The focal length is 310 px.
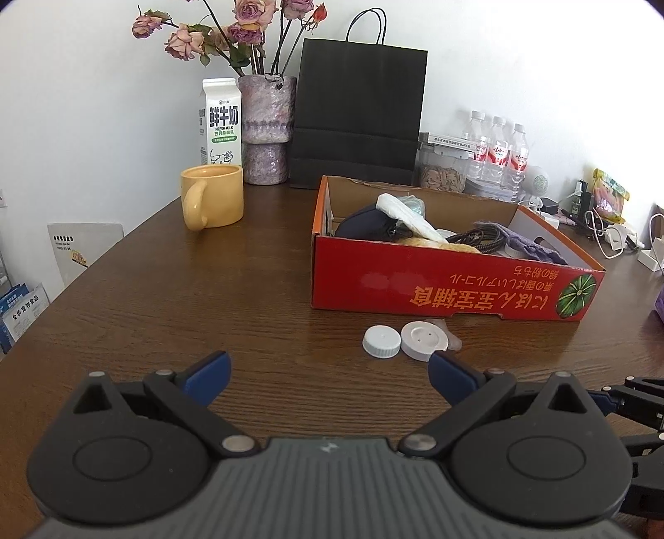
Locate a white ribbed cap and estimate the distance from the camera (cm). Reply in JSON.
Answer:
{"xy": [382, 341], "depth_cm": 23.3}

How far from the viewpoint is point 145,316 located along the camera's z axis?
247 mm

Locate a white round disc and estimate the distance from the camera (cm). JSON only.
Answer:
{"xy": [424, 340], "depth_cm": 23.8}

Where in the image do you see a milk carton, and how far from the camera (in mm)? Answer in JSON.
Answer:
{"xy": [220, 122], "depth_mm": 518}

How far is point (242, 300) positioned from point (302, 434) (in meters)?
0.15

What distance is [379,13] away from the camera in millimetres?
519

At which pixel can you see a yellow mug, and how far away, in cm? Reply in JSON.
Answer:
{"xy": [212, 201], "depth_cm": 40.1}

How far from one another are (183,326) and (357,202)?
31.0 centimetres

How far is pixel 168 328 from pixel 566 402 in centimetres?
27.1

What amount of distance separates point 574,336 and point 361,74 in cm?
57.9

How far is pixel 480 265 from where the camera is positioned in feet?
0.81

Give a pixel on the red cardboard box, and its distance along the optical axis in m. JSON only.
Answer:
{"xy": [436, 286], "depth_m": 0.259}

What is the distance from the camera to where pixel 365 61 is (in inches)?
20.11

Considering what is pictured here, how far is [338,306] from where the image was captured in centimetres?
27.4

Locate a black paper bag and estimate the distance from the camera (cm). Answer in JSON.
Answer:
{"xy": [357, 120], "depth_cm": 56.8}

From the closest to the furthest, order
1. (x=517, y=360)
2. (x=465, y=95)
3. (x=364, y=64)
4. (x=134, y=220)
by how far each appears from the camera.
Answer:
(x=517, y=360)
(x=364, y=64)
(x=465, y=95)
(x=134, y=220)

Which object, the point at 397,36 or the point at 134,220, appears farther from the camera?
the point at 134,220

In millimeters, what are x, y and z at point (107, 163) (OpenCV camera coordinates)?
(-666, -341, 707)

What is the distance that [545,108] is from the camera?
595 millimetres

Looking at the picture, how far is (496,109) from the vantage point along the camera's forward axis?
2.030ft

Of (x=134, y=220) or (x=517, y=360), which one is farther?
(x=134, y=220)

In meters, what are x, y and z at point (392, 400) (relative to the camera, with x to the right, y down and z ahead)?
(0.043, 0.085, 0.197)

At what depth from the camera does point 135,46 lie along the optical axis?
0.54m
